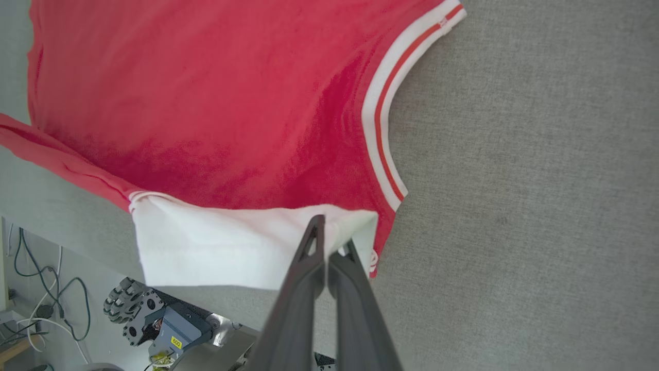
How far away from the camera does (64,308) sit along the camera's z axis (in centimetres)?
98.2

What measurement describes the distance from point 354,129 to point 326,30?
0.07m

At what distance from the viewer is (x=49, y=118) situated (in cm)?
26.8

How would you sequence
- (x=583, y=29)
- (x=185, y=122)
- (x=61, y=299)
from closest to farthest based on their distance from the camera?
(x=583, y=29) → (x=185, y=122) → (x=61, y=299)

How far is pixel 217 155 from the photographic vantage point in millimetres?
207

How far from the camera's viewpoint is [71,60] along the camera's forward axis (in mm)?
251

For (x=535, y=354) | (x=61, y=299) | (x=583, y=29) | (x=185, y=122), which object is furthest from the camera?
(x=61, y=299)

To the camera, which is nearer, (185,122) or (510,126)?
(510,126)

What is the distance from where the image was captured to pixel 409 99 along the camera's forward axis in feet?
0.53

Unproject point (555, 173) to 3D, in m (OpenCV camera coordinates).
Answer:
(0.134, -0.007, 0.144)

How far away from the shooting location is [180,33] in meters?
0.20

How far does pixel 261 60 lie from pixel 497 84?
15.8 cm

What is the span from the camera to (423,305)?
17.4 centimetres

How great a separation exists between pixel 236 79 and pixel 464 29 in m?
0.16

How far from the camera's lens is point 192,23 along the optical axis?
20.2cm

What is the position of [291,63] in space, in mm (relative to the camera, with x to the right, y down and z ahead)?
(-26, -87, 181)

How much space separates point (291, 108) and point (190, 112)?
93 millimetres

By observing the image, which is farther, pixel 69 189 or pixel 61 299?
pixel 61 299

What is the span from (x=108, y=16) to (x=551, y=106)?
1.212ft

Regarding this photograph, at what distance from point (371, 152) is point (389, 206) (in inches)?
1.48

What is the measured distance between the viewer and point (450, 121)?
156mm

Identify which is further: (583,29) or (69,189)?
(69,189)

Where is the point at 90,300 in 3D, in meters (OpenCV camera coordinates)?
(-0.895, 0.437, 0.917)
